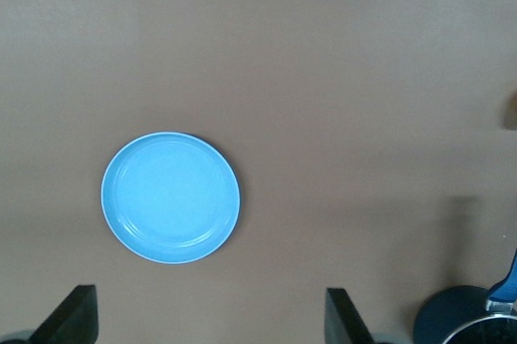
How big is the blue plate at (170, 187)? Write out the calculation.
Real span ~ 20.1 cm
Edges: (101, 198), (239, 198)
Span in pixels = 239 - 101 = 138 px
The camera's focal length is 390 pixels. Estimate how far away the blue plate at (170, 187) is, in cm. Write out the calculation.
Distance from the camera = focal length * real span / span in pixels = 390 * 20.1 / 138 = 56.8 cm
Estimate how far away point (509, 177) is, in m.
0.562
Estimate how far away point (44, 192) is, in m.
0.581
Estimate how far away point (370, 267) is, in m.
0.599
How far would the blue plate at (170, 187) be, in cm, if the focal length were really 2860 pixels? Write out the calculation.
Distance from the camera = focal length * real span / span in pixels = 2860 * 20.1 / 138 = 416.6 cm
